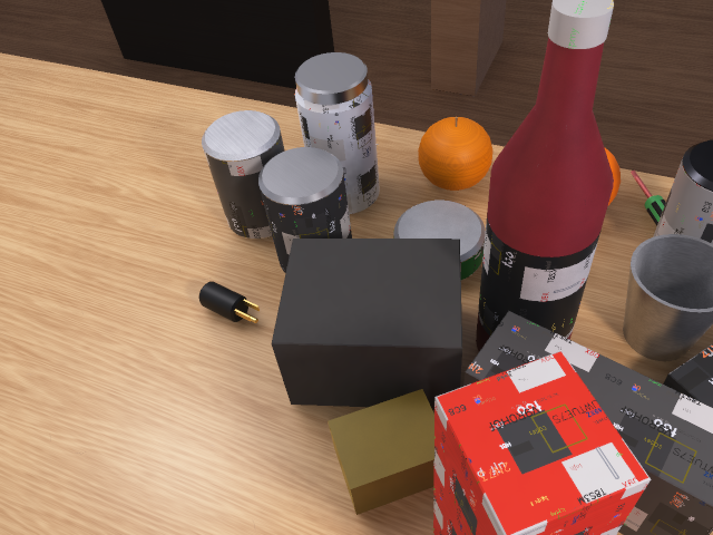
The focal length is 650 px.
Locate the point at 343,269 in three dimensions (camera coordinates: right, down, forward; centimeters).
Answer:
(-1.0, 0.1, 50.7)

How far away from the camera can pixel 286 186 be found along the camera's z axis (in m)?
0.545

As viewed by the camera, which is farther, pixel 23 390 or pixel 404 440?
pixel 23 390

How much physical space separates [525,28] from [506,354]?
193.0 cm

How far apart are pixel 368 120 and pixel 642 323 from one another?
0.294 m

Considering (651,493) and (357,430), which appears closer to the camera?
(651,493)

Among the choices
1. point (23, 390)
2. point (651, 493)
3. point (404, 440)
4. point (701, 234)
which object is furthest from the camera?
point (23, 390)

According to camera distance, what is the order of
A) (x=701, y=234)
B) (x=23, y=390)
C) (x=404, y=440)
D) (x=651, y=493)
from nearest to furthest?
(x=651, y=493) → (x=404, y=440) → (x=701, y=234) → (x=23, y=390)

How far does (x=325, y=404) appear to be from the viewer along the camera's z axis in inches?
20.74

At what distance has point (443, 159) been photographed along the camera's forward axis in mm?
637

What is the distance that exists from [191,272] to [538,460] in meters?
0.436

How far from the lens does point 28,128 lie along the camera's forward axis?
0.829 metres

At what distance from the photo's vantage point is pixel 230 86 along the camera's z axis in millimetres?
2039

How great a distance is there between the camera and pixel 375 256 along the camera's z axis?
1.681 feet

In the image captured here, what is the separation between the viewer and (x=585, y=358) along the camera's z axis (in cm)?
42.8

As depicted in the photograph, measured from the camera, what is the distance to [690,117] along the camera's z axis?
174.6cm

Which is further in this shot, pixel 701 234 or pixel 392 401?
pixel 701 234

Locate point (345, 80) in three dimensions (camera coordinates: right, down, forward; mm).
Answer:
(-9, -164, 569)

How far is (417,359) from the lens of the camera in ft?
1.528

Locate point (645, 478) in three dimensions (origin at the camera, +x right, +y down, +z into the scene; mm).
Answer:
(125, 91, 279)

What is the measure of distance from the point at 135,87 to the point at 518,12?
167.6 centimetres

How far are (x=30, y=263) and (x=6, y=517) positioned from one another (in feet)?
0.891

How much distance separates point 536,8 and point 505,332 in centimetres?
203.7
